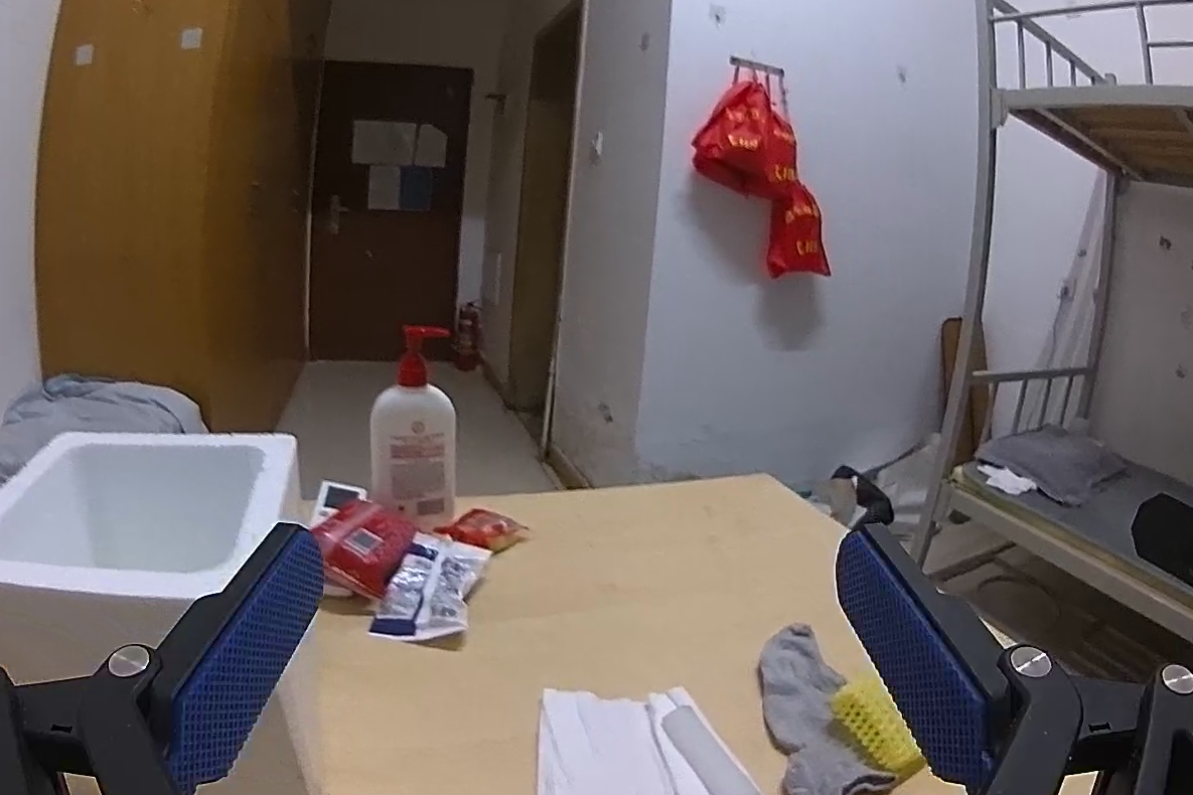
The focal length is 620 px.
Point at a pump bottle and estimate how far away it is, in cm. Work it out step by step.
Pixel: (414, 434)
Edge pixels: (369, 428), (456, 428)
Span in pixels = 456 − 369 = 87 px
Real span ≈ 8.1 cm
Distance from the camera = focal length × real span / span in pixels = 620 × 8.1 / 87 = 57.7 cm
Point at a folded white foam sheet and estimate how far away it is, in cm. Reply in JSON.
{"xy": [635, 766], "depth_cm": 30.4}
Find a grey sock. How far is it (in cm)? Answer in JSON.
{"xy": [806, 705], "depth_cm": 35.2}
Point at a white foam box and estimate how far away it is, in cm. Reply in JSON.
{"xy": [132, 554], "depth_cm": 32.0}
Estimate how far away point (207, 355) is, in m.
1.558
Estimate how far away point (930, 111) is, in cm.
202.0
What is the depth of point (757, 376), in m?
1.985
